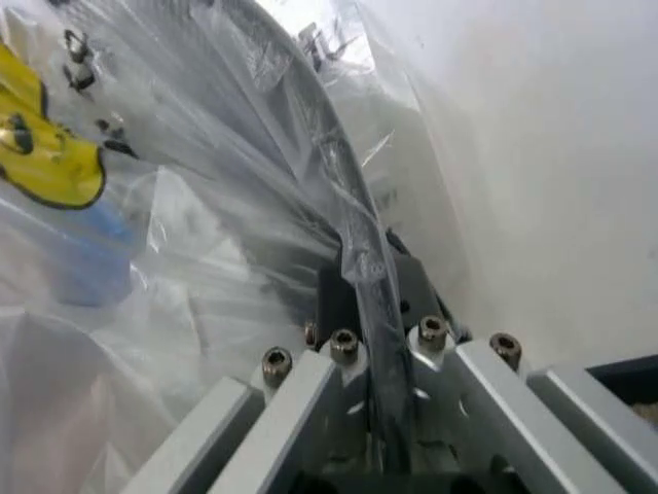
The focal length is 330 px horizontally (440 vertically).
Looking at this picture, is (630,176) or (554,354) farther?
(554,354)

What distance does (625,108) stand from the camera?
28.3 centimetres

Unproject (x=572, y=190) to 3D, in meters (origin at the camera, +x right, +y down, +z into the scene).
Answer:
(0.243, -0.044, 0.319)

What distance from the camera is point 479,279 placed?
37.4 cm

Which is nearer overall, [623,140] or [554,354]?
[623,140]

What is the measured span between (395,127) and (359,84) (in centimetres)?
4.7

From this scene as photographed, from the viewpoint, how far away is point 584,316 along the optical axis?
14.33 inches

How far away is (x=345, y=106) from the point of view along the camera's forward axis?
33.2 centimetres

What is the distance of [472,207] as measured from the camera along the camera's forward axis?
350 millimetres

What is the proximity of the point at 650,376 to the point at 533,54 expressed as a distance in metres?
0.309

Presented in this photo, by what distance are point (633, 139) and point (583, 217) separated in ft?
0.208

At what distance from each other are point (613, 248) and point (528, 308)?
3.57 inches

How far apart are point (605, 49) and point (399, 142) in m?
0.176

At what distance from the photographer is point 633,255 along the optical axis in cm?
32.6

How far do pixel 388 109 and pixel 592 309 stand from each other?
11.03 inches

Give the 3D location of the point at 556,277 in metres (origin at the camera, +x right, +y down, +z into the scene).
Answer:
(0.254, 0.022, 0.356)

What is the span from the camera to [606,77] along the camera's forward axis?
27.9cm

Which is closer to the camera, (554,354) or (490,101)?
(490,101)

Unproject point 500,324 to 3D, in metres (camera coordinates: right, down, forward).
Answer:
(0.213, 0.067, 0.397)

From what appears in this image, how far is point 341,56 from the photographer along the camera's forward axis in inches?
12.44

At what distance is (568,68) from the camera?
0.283 m
